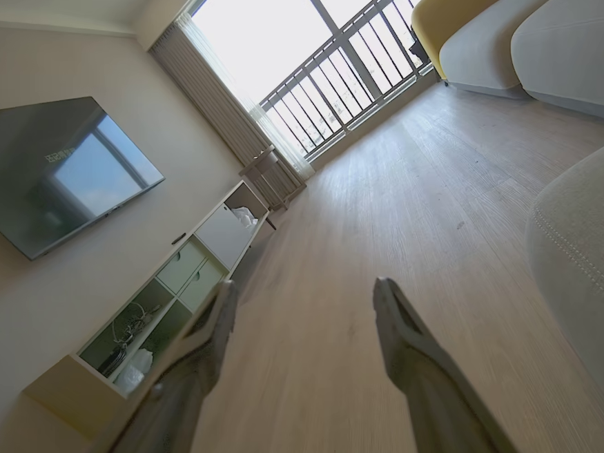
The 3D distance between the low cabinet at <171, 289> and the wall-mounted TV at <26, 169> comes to 3 feet.
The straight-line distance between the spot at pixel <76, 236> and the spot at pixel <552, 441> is 6 feet.
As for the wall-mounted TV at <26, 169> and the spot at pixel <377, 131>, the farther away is the spot at pixel <377, 131>.
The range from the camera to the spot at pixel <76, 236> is 6 feet.
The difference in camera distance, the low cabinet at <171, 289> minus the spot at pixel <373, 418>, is 3 feet.
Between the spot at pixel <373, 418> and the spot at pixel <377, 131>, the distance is 9 feet.
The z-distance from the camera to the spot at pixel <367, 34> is 10 feet.
